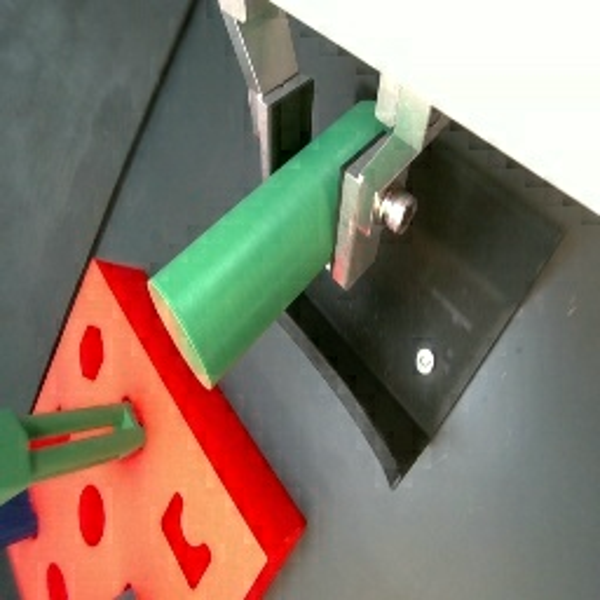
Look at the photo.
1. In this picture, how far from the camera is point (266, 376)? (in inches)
About 10.7 in.
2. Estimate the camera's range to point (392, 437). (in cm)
About 17.2 cm.
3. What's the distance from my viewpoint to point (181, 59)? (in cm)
About 34.0 cm.
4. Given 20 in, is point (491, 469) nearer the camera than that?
Yes.
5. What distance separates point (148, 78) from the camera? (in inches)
About 13.4 in.
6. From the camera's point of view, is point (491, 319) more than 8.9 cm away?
Yes.
